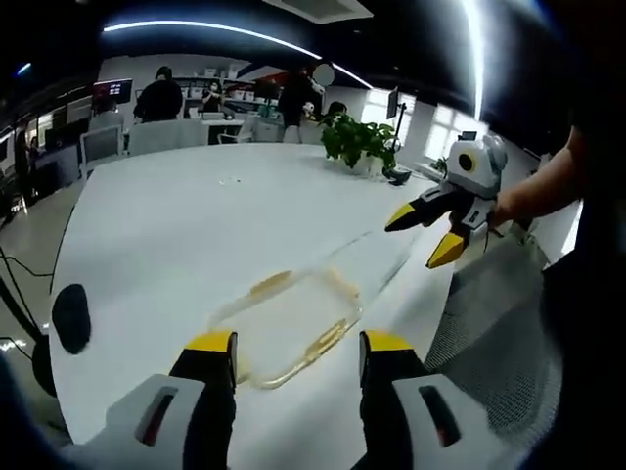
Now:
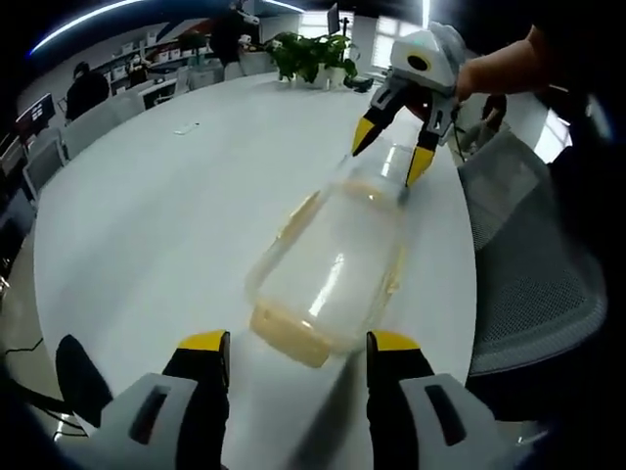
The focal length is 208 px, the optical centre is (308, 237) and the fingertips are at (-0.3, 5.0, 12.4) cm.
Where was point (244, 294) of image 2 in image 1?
[208, 321]
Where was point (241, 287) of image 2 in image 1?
[207, 319]
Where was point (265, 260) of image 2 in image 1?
[231, 307]
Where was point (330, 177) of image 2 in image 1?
[318, 261]
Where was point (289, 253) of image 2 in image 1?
[249, 309]
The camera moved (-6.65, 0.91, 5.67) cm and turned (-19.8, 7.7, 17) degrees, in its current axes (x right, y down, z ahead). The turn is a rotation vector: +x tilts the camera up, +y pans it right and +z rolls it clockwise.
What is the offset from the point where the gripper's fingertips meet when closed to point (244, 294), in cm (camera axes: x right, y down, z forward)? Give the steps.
Match in image 1: (208, 321)
Lens distortion: too large to triangulate
Estimated depth ≈ 15.7 cm
Right of the camera ≈ -5.2 cm
Down from the camera ≈ 4.6 cm
Offset = (right, down, depth) − fingertips = (-5.2, 4.6, 15.7) − (-0.3, 5.0, 12.4) = (-4.9, -0.4, 3.3) cm
Between the fingers? no
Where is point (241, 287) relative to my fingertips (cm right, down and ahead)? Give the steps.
Match in image 1: (207, 319)
Lens distortion: too large to triangulate
Estimated depth ≈ 16.1 cm
Right of the camera ≈ -5.6 cm
Down from the camera ≈ 4.1 cm
Offset = (right, down, depth) − fingertips = (-5.6, 4.1, 16.1) − (-0.3, 5.0, 12.4) = (-5.3, -0.9, 3.7) cm
Between the fingers? no
